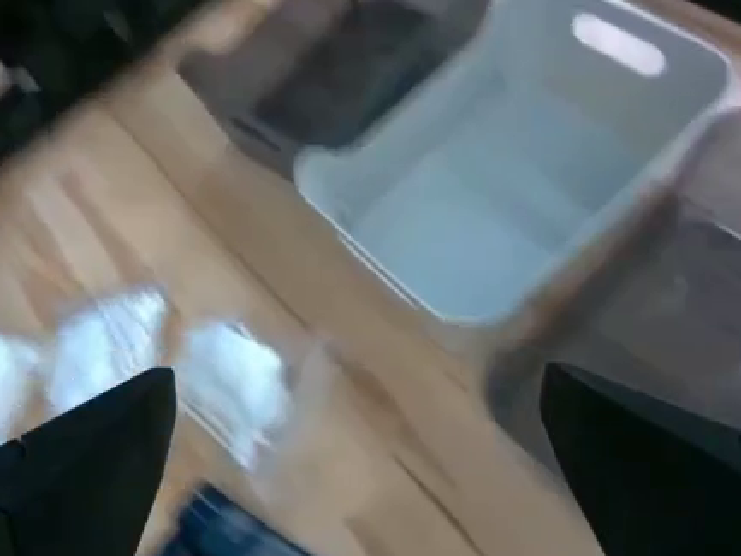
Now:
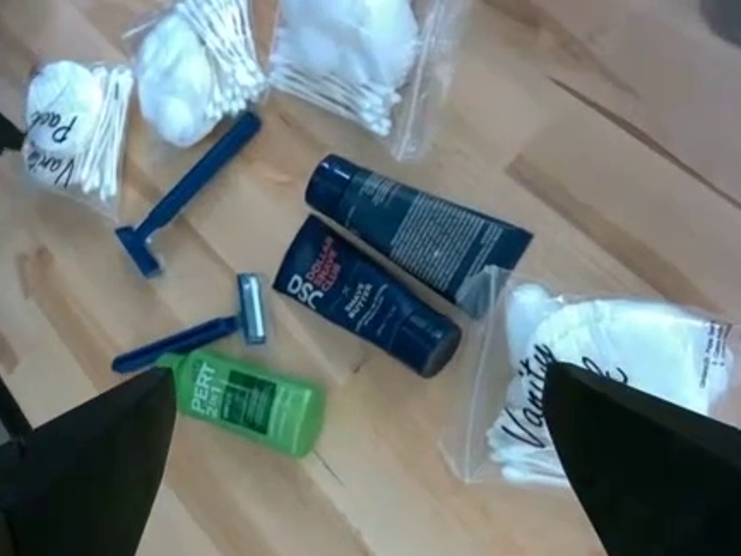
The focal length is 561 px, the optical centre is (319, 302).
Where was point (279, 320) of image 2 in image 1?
out of view
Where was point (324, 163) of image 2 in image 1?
[199, 492]
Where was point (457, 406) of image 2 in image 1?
out of view
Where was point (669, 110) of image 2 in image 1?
[471, 501]
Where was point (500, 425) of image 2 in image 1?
out of view
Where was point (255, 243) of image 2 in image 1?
hidden
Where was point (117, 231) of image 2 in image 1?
out of view
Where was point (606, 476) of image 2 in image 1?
on the gripper
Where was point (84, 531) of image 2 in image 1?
on the gripper
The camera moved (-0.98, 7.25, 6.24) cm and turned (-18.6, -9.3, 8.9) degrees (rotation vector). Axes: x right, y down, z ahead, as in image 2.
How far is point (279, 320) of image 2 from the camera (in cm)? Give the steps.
Match in image 1: out of view, so can't triangulate
Depth by eye ≈ 30.4 cm
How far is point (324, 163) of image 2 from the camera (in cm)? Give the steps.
Match in image 1: (199, 492)
Lens distortion: small
With the camera's turn undone = (199, 492) rotated by (18.6, 9.3, -8.9) degrees = (311, 310)
Disparity in y = 310 - 163 = 147 px
Pixels from centre = 310 - 302 = 8 px
Depth = (focal length × move down - pixels from centre × move ahead) / disparity = (561 × 7.25 - 8 × 6.24) / 147 = (4067.25 - 49.92) / 147 = 4017.33 / 147 = 27.3 cm
